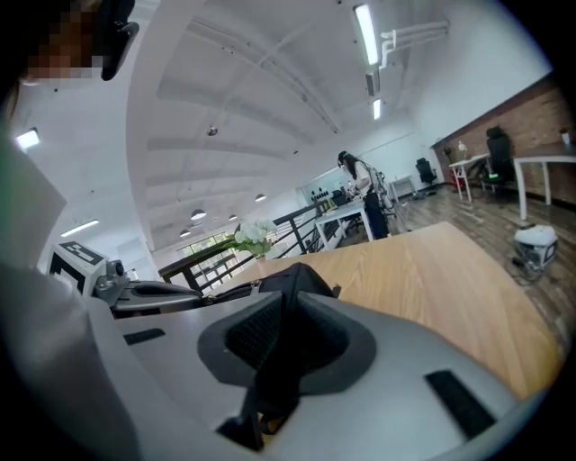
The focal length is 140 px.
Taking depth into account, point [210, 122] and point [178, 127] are sixty-eight centimetres apart.
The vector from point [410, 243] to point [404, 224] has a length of two hundred fifty-six centimetres.
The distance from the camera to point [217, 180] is four hundred forty-nine centimetres.
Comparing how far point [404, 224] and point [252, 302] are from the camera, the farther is point [404, 224].
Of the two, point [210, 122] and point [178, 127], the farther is point [210, 122].
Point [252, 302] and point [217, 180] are five hundred forty-one centimetres apart.
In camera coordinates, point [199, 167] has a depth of three hundred forty-nine centimetres.
